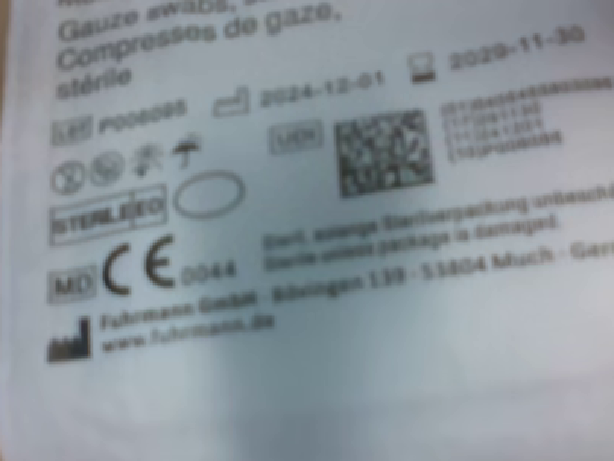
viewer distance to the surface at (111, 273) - 9.0 cm
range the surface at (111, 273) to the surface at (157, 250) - 0.5 cm
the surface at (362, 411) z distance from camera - 8.4 cm
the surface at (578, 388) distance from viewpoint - 8.3 cm
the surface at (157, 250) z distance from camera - 9.1 cm
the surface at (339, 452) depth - 8.4 cm
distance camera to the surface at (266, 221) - 9.1 cm
